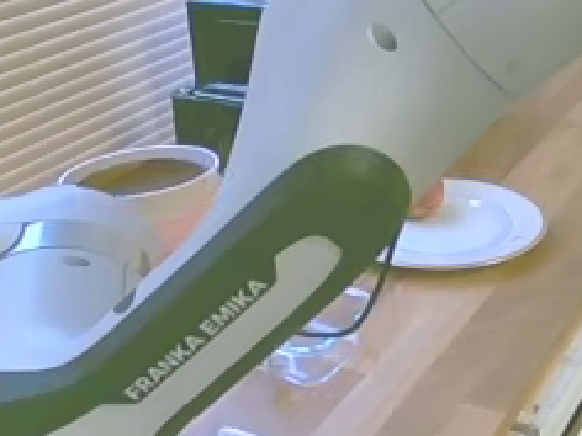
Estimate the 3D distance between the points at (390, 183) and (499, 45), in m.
0.07
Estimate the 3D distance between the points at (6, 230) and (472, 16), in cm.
26.4
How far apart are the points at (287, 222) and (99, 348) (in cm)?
10.3
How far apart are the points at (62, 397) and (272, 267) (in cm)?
11.1
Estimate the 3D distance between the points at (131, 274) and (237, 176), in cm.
13.0
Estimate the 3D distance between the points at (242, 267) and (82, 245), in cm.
13.6
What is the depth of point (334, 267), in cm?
40.1
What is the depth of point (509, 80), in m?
0.39
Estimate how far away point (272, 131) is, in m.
0.39
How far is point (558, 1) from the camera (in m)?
0.36
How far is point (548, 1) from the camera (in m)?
0.36
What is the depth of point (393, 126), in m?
0.39
